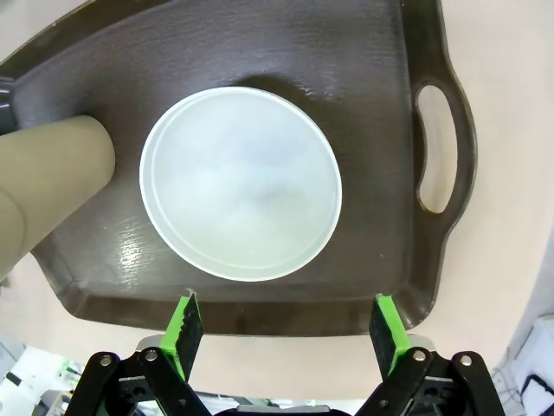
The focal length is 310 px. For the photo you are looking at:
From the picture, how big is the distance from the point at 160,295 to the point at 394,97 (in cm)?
26.9

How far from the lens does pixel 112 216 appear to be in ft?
0.837

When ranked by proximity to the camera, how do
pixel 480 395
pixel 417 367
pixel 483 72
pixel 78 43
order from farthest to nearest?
pixel 78 43, pixel 483 72, pixel 417 367, pixel 480 395

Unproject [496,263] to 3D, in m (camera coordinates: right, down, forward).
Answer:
(0.192, 0.042, 0.229)

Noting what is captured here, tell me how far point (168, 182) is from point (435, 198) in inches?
7.45

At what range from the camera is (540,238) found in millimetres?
211

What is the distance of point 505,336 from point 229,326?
299mm

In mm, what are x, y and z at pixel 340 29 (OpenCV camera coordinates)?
(39, -114, 168)

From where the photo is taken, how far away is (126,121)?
21.3 centimetres

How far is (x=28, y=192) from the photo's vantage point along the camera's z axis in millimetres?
136

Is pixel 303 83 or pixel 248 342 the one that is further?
pixel 248 342

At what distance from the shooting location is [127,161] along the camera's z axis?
228 mm

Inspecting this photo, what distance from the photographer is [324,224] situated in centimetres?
17.9

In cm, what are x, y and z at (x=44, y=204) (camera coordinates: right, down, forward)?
(-13.8, -0.6, 15.1)

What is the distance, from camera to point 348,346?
0.293 metres

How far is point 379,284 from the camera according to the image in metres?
0.249

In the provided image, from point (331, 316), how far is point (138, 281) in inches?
7.34

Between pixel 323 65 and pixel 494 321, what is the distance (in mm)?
294

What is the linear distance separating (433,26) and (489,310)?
26.1 centimetres

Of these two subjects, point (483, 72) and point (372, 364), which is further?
point (372, 364)

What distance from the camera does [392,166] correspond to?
0.204 m

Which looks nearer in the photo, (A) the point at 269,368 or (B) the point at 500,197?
(B) the point at 500,197

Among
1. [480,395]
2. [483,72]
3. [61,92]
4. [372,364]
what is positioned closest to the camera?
[480,395]
